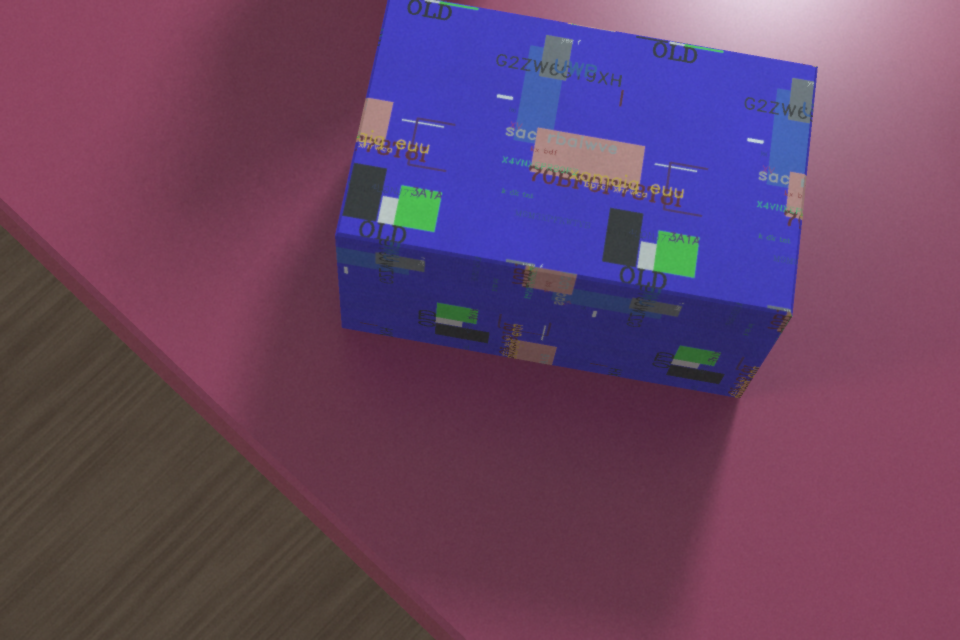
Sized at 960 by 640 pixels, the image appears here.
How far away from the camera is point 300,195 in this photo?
0.50m

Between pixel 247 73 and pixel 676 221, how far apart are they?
163 mm

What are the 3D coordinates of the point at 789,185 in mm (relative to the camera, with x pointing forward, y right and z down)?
(430, 83, -36)

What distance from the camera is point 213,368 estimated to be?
474mm

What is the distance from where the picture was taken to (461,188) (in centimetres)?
42.4

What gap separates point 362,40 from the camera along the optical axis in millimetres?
518

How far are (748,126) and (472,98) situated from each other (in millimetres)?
76

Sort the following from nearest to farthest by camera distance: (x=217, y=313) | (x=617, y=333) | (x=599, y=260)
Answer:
(x=599, y=260), (x=617, y=333), (x=217, y=313)

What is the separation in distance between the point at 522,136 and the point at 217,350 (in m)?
0.12

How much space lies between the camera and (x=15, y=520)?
134.2cm

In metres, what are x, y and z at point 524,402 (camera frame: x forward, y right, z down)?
(0.475, 0.013, 0.025)

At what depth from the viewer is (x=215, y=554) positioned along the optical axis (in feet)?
4.40

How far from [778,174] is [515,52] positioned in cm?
7.9

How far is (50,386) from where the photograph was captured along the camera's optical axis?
4.549 ft

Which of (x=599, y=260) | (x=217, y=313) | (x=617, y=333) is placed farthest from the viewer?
(x=217, y=313)

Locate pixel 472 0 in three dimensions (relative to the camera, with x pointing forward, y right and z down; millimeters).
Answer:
(526, -2, -105)

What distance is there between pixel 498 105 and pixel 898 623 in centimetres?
18.6

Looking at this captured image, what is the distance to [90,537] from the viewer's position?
1340 millimetres

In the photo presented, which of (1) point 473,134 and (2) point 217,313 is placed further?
(2) point 217,313

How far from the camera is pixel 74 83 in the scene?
0.51 meters

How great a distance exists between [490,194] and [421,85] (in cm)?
3.8

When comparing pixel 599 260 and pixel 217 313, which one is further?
pixel 217 313

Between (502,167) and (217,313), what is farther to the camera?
(217,313)
